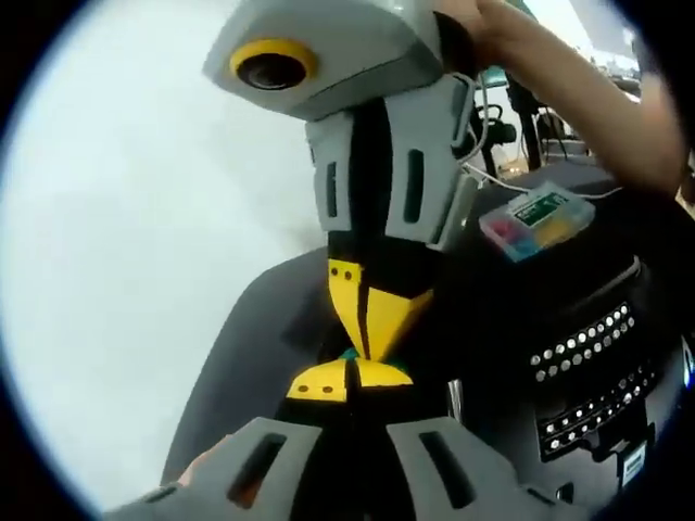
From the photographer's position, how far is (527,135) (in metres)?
0.37

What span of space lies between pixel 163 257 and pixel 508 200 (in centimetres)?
46.9

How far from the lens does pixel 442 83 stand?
0.06 m

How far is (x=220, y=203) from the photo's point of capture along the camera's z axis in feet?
1.30

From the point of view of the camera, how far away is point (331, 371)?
0.305 feet

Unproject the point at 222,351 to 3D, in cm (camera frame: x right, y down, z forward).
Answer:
(-17.9, 12.4, 26.2)

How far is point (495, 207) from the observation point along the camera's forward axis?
0.21 m

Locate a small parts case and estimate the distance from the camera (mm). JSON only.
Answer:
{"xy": [538, 223], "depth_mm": 152}

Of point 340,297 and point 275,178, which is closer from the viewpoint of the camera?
point 340,297

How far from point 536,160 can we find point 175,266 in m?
0.78

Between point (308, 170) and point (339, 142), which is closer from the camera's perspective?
point (339, 142)

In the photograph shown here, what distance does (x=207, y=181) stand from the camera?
37.1 centimetres

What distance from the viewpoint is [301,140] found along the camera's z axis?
0.77 m

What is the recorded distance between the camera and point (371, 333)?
10.2 cm

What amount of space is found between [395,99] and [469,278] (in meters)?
0.12

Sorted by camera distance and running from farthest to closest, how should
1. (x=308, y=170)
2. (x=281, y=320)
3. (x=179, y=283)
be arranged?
1. (x=308, y=170)
2. (x=179, y=283)
3. (x=281, y=320)

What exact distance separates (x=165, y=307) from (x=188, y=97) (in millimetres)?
449

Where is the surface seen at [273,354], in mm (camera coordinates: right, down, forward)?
(-77, 91, 201)
